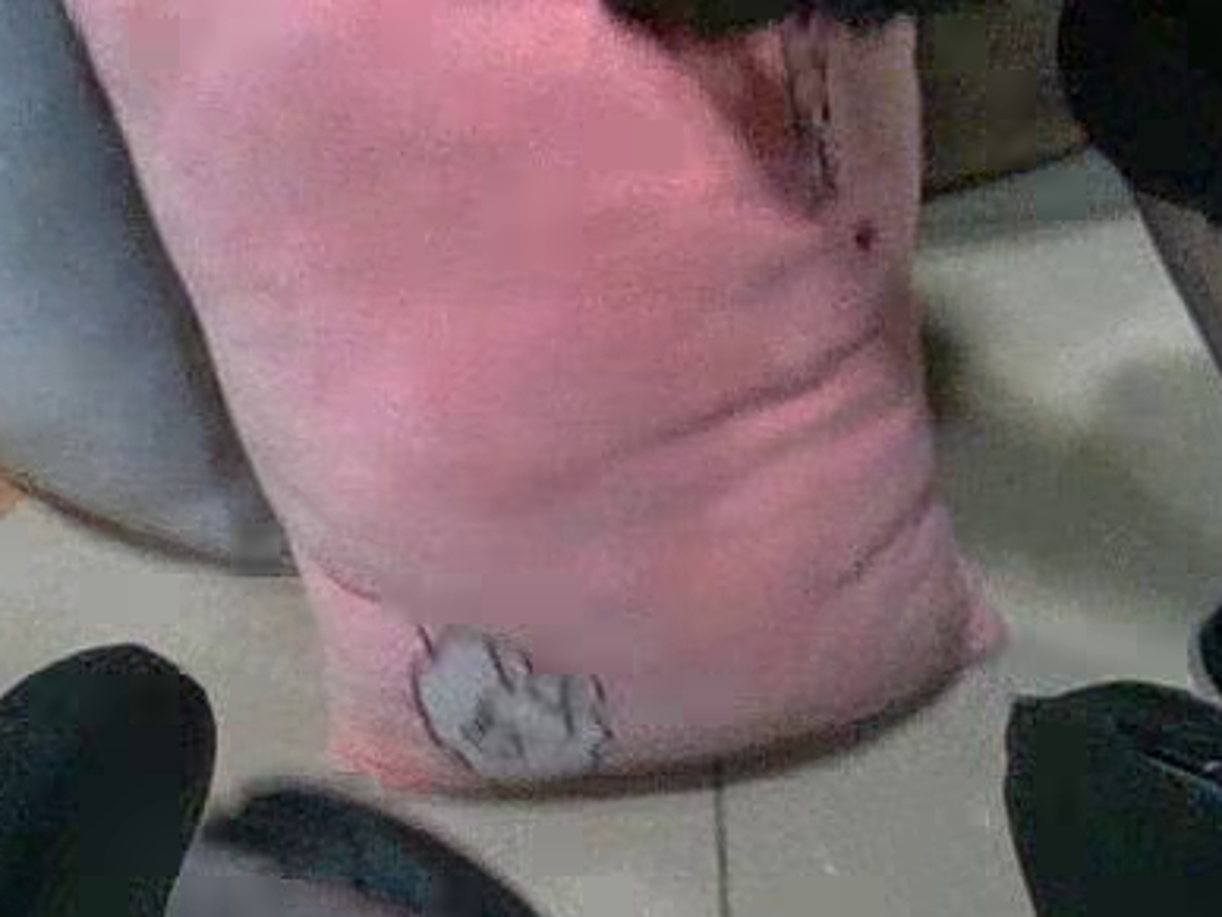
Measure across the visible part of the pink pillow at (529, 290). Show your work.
Physical size ≈ 23.5 cm
Edge pixels: (207, 339), (911, 234)
Apparent size = sqrt((911 - 207)^2 + (339 - 234)^2) = 712 px
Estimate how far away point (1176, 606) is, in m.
0.551
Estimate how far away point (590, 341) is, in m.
0.392
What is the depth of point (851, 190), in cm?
37.0
